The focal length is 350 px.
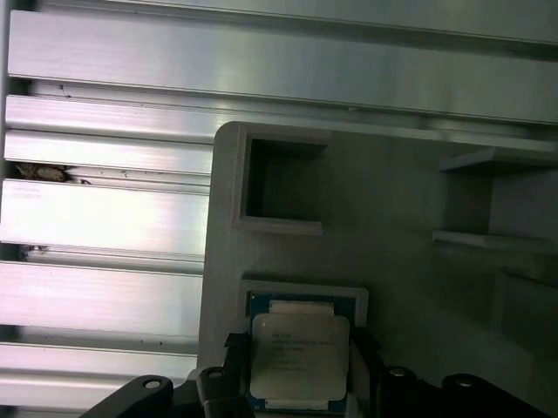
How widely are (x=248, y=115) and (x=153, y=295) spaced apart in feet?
0.325

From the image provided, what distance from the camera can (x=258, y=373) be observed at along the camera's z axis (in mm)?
144

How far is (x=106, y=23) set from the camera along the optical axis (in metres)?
0.161

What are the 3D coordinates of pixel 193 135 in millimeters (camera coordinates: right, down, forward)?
(-41, -37, 165)

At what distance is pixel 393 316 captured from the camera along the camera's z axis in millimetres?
165

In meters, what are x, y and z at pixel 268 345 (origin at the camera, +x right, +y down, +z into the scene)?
(-0.004, 0.055, 0.143)

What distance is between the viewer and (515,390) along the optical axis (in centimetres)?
16.9

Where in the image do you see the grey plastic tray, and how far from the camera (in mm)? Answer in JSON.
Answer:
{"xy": [393, 200], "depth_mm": 163}

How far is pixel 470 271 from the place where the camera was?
0.543 ft

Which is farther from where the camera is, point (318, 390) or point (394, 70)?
point (394, 70)

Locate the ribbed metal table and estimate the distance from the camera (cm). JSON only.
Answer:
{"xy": [105, 219], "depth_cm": 16.5}

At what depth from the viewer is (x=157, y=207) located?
16.5 cm

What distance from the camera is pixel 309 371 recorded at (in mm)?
144

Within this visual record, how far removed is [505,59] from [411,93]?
5.0 centimetres

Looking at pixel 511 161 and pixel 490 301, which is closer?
pixel 511 161

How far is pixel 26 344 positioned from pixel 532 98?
277 millimetres

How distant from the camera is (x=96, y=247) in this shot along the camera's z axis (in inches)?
6.52

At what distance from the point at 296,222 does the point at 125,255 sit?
0.304ft
